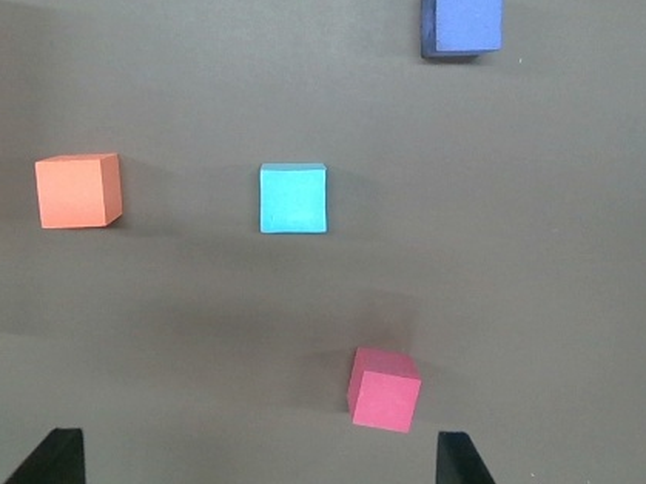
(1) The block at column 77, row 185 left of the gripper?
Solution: yes
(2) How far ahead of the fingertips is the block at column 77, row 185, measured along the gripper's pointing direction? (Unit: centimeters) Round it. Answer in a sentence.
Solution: Measured along the approach axis, the fingertips are short of the block at column 77, row 185 by 39 centimeters.
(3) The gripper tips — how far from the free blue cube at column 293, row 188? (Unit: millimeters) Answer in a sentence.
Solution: From the end effector fingertips to the free blue cube at column 293, row 188 it is 398 millimeters.
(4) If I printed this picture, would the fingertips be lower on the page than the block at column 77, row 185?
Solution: Yes.
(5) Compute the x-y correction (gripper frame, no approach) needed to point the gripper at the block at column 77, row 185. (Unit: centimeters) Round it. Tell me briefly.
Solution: Shift 19 centimeters left and 6 centimeters up.
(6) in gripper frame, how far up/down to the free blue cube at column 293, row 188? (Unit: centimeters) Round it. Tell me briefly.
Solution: It's 6 centimeters up in the gripper's frame.
